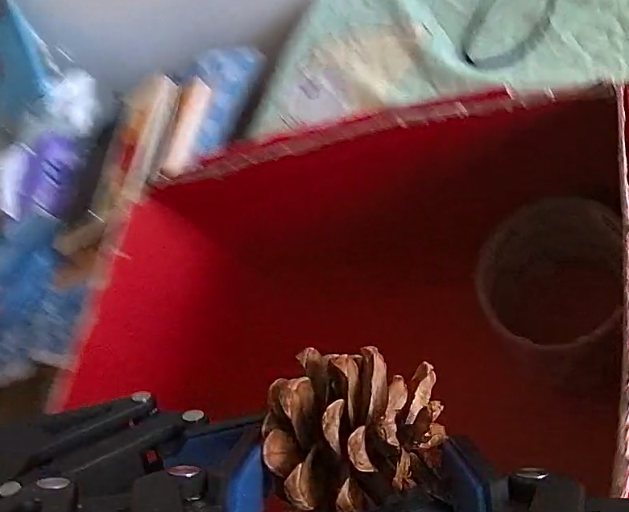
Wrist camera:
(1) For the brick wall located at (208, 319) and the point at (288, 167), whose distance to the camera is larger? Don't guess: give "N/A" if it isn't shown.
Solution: N/A
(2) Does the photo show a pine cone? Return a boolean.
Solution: True
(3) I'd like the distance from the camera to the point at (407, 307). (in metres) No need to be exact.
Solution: About 0.36 metres
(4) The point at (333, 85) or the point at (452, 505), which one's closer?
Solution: The point at (452, 505)
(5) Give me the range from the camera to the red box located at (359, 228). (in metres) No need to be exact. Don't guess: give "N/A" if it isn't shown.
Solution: About 0.34 metres
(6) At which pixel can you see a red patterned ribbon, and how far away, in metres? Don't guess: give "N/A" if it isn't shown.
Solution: N/A
